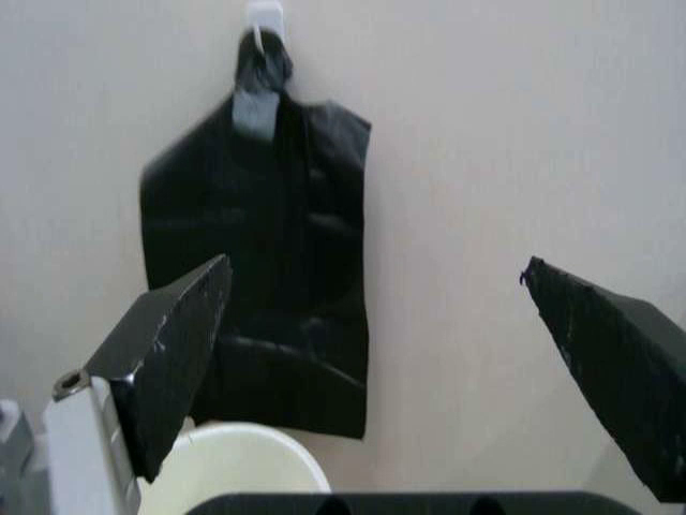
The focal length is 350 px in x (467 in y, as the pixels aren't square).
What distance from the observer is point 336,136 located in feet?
1.436

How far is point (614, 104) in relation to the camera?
435mm

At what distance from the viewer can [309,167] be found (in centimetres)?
45.1

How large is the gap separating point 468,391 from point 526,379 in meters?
0.086

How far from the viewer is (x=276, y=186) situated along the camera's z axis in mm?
462

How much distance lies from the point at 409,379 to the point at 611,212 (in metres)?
0.327

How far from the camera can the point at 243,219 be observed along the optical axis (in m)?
0.471

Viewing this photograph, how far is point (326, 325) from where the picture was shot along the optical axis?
18.97 inches

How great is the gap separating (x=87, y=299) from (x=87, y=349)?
73mm

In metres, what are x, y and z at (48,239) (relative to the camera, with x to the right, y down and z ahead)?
(-0.483, -0.024, 0.578)

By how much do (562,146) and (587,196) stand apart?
63 millimetres

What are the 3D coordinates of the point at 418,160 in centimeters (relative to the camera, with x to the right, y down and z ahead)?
(11.1, -10.1, 48.0)

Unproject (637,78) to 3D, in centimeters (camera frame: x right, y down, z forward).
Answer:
(37.0, -16.6, 42.6)

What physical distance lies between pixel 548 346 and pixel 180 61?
614 millimetres

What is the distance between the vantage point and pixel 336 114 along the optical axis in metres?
0.438

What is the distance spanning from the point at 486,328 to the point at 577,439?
7.88 inches

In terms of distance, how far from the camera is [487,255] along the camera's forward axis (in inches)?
19.44

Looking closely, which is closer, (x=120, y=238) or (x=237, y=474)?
(x=237, y=474)

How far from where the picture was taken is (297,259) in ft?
1.562
